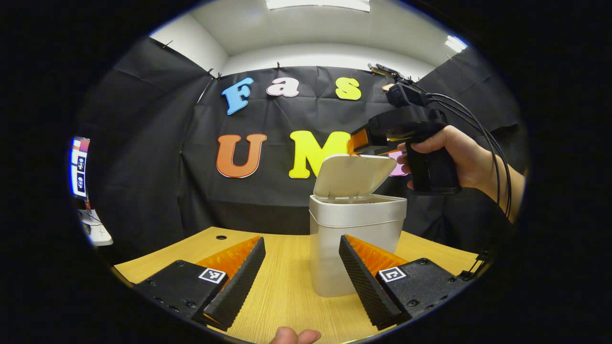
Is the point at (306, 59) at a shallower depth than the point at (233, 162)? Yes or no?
No
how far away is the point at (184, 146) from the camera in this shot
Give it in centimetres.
67.6
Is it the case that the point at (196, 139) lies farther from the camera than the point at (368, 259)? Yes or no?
Yes
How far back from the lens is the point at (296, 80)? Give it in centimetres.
82.7
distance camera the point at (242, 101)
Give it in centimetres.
79.9
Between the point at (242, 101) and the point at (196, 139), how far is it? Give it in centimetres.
38.5
